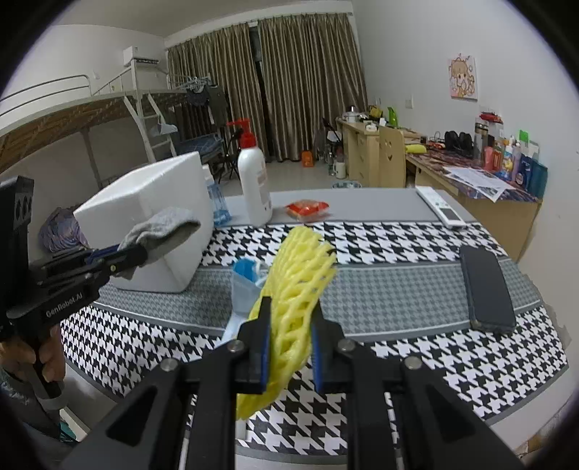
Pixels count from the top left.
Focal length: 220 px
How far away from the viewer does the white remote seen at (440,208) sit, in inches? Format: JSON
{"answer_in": 14.5}

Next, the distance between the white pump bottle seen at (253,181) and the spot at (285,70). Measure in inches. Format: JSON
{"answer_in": 140.3}

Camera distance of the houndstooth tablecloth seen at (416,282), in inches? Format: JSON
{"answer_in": 10.0}

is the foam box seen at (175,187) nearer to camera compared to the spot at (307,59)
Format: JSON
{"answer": true}

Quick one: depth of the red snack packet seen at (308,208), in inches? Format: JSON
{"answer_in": 15.7}

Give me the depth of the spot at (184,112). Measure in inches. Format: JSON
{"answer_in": 123.2}

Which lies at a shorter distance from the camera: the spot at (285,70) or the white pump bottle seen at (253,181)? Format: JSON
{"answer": "white pump bottle seen at (253,181)"}

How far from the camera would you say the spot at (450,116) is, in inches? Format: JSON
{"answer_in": 39.9}

